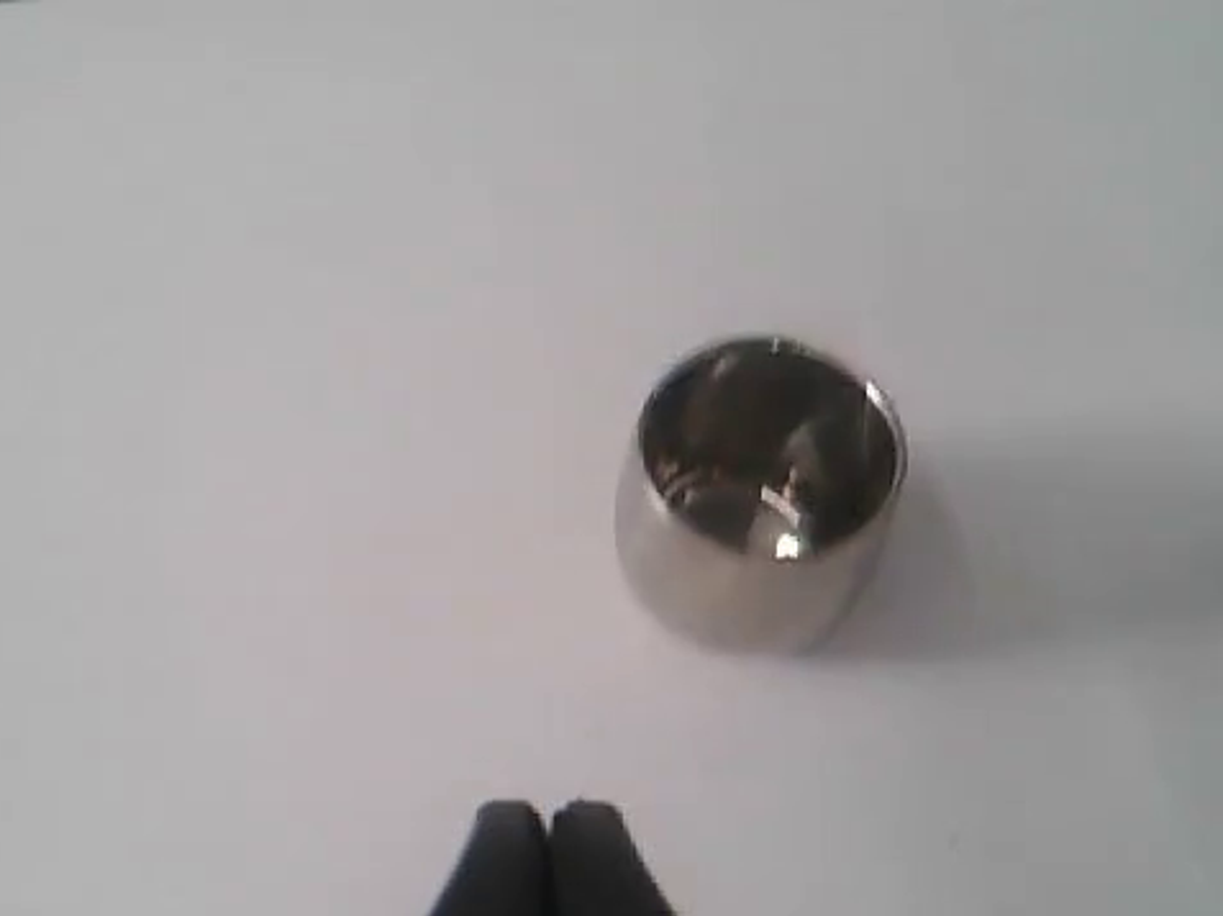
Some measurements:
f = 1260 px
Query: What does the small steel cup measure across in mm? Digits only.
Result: 69
